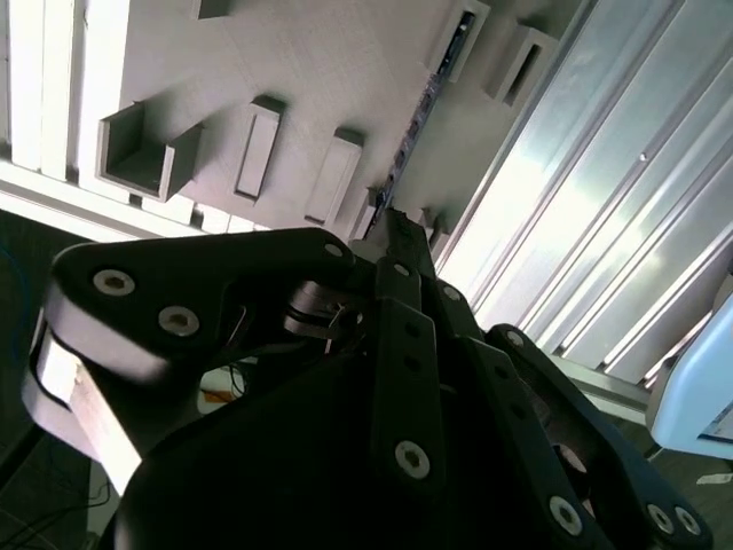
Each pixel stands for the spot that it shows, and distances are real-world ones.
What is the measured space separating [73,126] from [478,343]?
276 millimetres

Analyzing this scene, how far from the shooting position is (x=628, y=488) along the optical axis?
8.6 cm

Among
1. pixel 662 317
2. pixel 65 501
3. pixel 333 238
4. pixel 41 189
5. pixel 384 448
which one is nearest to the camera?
pixel 384 448

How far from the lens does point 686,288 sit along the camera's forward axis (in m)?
0.306

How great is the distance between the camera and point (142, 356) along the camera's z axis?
0.230 ft

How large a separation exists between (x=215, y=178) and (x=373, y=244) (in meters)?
0.154

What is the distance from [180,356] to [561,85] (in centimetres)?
24.6

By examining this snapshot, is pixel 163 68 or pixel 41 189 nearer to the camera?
pixel 163 68

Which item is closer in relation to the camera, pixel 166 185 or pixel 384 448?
pixel 384 448

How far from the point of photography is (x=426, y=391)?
3.23 inches

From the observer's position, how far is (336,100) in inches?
9.69

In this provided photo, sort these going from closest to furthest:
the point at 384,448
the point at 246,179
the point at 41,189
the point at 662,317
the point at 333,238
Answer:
the point at 384,448, the point at 333,238, the point at 246,179, the point at 41,189, the point at 662,317

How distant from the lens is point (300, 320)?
0.369ft

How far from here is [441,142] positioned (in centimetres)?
25.7

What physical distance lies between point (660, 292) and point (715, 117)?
118mm

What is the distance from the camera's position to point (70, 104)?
0.259 metres

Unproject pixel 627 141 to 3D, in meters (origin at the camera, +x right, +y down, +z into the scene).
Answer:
(0.150, -0.074, 0.257)

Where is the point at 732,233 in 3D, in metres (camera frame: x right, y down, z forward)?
(0.233, -0.024, 0.284)

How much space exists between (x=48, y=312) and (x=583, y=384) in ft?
1.219

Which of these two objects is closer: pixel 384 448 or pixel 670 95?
pixel 384 448

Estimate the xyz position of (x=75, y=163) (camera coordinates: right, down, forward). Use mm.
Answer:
(-181, -67, 280)

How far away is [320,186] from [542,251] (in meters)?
0.151

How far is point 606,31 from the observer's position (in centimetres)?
22.9
